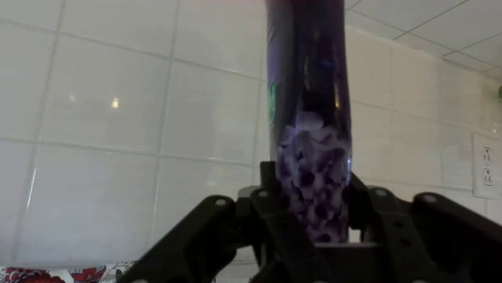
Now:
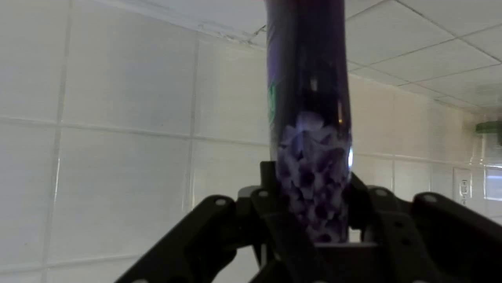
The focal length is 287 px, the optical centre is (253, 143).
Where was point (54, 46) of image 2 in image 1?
out of view
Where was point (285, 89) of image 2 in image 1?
moved
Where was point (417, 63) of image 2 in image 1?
[400, 0]
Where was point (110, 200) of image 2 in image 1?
[96, 97]
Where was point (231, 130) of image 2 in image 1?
[212, 57]
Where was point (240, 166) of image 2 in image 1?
[220, 91]
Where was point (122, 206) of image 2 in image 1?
[106, 103]
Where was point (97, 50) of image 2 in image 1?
out of view
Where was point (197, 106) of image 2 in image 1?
[180, 32]
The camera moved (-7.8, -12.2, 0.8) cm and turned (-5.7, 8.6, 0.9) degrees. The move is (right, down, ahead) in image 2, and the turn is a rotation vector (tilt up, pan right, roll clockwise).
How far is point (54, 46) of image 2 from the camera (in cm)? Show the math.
Same point in image 1: out of view, so can't triangulate
Depth ~ 23.4 cm
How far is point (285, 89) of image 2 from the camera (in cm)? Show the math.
Same point in image 1: it moved, so can't triangulate
Depth ~ 12.8 cm
